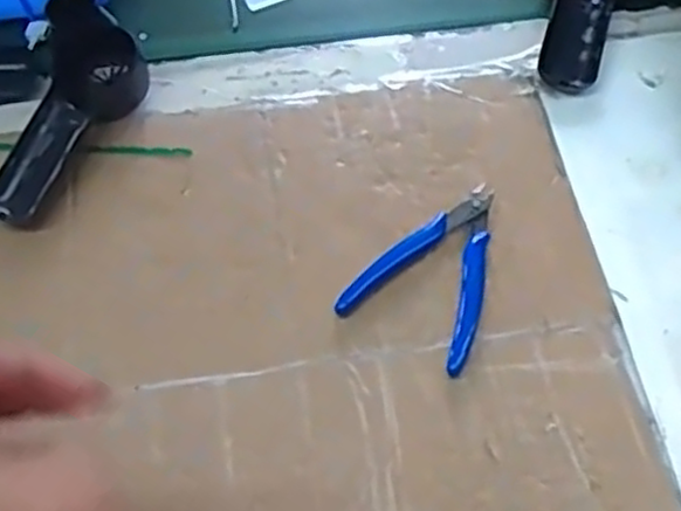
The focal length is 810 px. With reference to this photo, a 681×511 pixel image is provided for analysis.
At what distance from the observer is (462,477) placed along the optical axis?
16.95 inches

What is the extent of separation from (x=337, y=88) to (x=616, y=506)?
0.317 meters

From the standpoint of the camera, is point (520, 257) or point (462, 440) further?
point (520, 257)

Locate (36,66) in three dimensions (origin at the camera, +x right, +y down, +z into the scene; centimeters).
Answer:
(-21.9, -13.7, 56.9)

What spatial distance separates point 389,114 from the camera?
54.7 centimetres

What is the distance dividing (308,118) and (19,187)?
194 mm

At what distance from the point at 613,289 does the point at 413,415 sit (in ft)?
0.474

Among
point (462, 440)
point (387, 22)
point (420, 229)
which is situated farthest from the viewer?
point (387, 22)

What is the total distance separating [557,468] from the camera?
0.432 m

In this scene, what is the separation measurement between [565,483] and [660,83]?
0.287 meters

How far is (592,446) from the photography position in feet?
1.441

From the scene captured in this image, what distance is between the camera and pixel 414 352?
0.464m

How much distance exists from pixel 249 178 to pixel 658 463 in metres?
0.291

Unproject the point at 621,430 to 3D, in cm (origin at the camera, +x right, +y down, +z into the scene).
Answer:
(15.1, 9.3, 44.4)

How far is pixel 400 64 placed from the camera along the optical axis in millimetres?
573

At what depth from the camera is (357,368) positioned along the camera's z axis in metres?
0.460

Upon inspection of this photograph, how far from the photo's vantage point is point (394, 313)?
0.474 m

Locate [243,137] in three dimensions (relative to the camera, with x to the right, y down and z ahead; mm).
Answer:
(-66, -80, 541)

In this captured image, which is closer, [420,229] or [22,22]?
[420,229]

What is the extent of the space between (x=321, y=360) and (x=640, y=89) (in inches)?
11.50

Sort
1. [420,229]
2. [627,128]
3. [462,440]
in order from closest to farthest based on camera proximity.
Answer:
[462,440], [420,229], [627,128]

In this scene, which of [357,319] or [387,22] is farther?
[387,22]

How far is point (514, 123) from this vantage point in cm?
54.2
